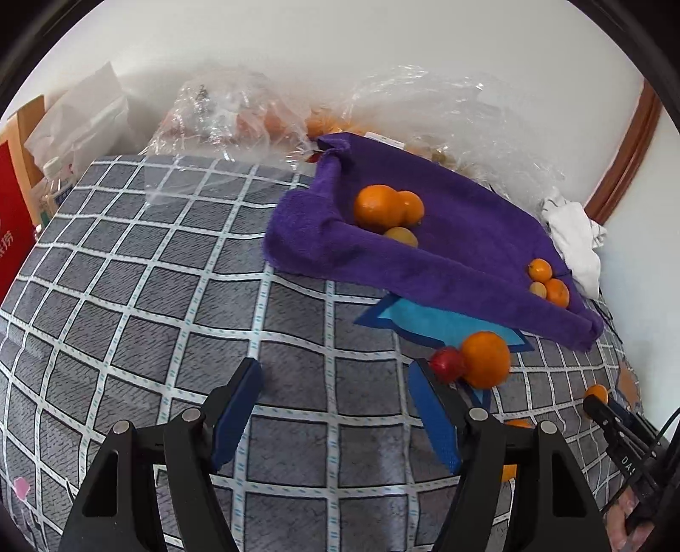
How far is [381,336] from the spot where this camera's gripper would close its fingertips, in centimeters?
4.1

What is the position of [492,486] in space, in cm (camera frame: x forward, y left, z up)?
(4.2, -3.8, -4.7)

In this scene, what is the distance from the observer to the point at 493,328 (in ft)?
0.631

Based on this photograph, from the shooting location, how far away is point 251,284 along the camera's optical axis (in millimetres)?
152

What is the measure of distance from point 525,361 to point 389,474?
16.0cm

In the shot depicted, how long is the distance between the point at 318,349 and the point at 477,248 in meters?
0.215

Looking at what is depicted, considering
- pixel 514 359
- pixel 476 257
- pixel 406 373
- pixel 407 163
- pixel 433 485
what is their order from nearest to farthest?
pixel 433 485, pixel 406 373, pixel 514 359, pixel 476 257, pixel 407 163

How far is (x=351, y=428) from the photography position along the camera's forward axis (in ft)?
0.391

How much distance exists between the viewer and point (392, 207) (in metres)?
0.187

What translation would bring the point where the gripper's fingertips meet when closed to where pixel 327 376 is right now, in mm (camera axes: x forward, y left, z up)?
(4, 4, -9)

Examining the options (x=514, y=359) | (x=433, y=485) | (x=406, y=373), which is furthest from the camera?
(x=514, y=359)

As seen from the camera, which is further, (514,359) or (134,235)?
(514,359)

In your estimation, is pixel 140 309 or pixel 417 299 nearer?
pixel 140 309

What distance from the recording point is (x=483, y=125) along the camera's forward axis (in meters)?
0.329

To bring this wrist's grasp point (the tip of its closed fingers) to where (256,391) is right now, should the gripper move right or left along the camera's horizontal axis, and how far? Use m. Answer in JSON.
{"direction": "left", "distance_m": 0.034}

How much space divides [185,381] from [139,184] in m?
0.201

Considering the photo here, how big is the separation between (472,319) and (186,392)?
204 millimetres

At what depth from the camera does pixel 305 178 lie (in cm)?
24.0

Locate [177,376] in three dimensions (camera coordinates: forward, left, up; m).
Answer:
(0.112, 0.082, -0.042)

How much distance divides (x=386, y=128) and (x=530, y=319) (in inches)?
12.73

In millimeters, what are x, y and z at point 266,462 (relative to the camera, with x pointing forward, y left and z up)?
(99, 32, -77)

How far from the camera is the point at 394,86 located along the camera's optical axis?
0.960ft

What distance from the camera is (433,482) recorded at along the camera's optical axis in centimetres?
10.7

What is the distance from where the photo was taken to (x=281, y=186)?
224 millimetres

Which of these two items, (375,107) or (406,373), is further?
(375,107)

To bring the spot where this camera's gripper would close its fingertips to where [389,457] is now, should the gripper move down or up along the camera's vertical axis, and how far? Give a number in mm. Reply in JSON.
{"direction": "down", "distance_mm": 48}

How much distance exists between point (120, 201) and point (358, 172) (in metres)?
0.253
